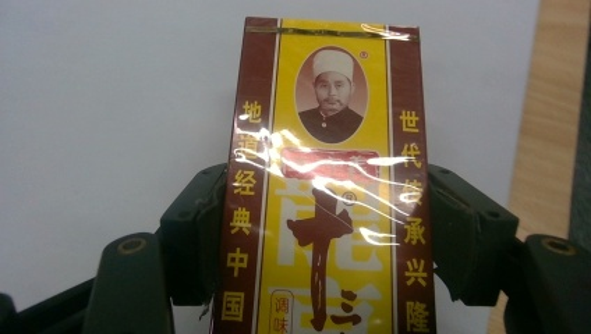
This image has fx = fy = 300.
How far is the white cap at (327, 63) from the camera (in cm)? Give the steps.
Physical span ≈ 1.2 cm
Endpoints: (314, 62), (353, 67)
Span in the image = sqrt((353 - 314)^2 + (67 - 62)^2) = 39 px
Depth = focal length * physical span / span in the image = 300 * 1.2 / 39 = 9.2 cm
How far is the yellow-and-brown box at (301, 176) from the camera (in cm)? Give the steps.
Physical span ≈ 5.7 cm
Endpoints: (229, 176), (425, 176)
Span in the image = 425 - 229 = 196 px
Depth = focal length * physical span / span in the image = 300 * 5.7 / 196 = 8.7 cm
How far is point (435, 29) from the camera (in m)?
0.18
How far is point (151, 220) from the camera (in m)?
0.14
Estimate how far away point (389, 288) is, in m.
0.08
